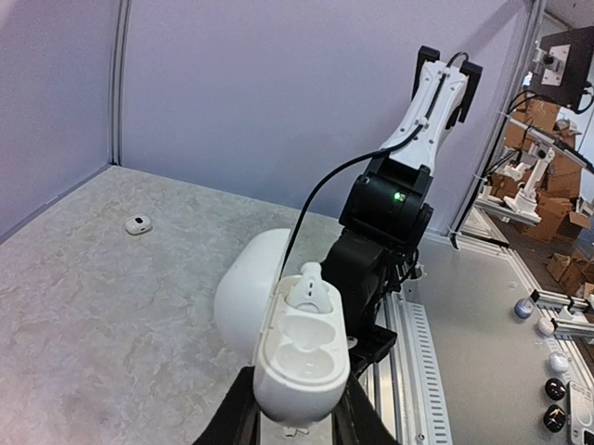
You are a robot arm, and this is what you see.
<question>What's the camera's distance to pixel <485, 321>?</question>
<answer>about 55.5cm</answer>
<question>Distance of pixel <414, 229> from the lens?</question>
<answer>about 29.1cm</answer>
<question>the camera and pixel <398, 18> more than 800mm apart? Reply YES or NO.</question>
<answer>NO</answer>
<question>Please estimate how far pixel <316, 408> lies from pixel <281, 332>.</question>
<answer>about 2.2cm</answer>
